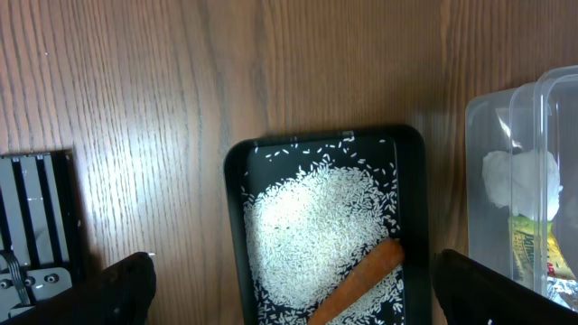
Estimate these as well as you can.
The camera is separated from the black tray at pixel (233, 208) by 29.5 cm.
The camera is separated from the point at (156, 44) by 27.7 cm.
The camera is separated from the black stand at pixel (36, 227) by 26.3 cm.
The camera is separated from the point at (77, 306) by 6.2 cm.
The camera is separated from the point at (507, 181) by 29.9 cm.
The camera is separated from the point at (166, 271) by 30.3 cm.
